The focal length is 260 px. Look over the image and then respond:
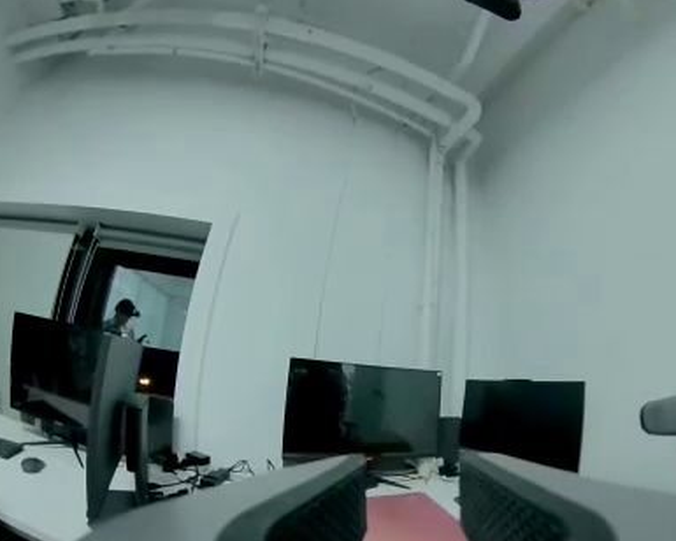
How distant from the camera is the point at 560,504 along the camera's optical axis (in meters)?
0.031

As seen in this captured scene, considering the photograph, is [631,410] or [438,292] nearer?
[631,410]

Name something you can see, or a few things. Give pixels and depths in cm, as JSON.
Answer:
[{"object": "desk mat", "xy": [409, 534], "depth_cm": 44.2}]

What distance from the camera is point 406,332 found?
1.266 metres

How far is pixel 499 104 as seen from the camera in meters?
1.797

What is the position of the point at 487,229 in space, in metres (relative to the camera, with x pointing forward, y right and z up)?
(1.576, 0.955, 0.310)

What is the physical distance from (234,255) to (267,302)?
0.267 meters

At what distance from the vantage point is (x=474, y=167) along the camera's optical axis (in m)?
1.872

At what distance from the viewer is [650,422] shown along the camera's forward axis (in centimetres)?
8.3

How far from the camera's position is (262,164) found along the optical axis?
4.700 feet

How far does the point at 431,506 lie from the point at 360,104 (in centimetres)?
222.9

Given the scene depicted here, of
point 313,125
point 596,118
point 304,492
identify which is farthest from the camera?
point 313,125

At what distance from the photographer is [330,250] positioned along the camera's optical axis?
1.342m

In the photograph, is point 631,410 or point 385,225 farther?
point 385,225

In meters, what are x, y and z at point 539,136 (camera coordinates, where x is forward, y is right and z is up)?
(1.284, 1.146, 0.900)

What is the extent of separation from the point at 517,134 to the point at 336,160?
1218mm

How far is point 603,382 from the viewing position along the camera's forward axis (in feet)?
1.962

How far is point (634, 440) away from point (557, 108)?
1.796 m
